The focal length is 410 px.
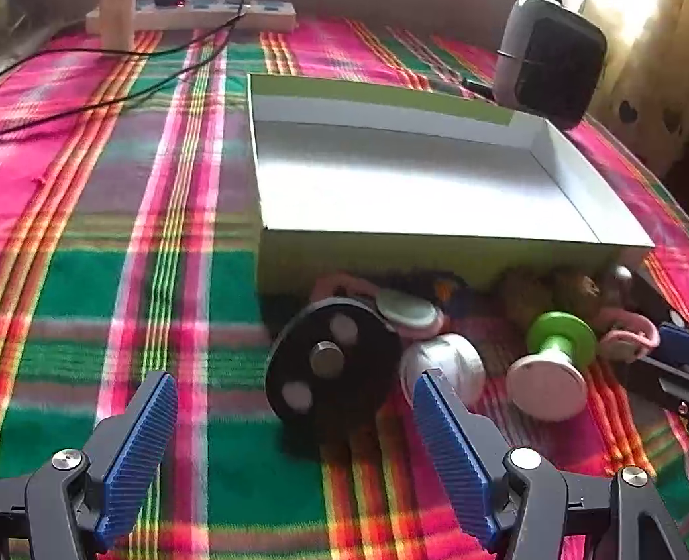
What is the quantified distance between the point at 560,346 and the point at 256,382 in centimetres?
11.9

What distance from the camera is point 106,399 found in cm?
11.9

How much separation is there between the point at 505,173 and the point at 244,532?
10.77 inches

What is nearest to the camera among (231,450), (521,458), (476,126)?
(521,458)

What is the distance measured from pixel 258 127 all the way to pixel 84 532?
23.9 cm

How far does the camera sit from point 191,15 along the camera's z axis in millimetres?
370

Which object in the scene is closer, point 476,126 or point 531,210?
point 531,210

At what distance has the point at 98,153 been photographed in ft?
0.662

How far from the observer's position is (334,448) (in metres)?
0.129

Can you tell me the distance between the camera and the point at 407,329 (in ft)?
0.464

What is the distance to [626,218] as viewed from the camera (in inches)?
8.90

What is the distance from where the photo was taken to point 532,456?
0.252 ft

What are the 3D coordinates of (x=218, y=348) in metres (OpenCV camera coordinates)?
(-0.046, 0.025, 0.144)

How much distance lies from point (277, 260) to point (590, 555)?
0.432 feet

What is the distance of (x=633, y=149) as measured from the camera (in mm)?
717

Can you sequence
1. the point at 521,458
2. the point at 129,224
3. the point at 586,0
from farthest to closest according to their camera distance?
the point at 586,0 > the point at 129,224 > the point at 521,458

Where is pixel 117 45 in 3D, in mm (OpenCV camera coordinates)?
(-209, -224, 297)

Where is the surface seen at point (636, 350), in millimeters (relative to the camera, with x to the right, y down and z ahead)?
(159, 38, 177)

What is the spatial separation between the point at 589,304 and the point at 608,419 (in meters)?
0.056

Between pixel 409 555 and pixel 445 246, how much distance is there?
0.114 metres

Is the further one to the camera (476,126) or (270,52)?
(270,52)

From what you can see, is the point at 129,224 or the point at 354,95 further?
the point at 354,95

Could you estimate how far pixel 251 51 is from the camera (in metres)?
0.345
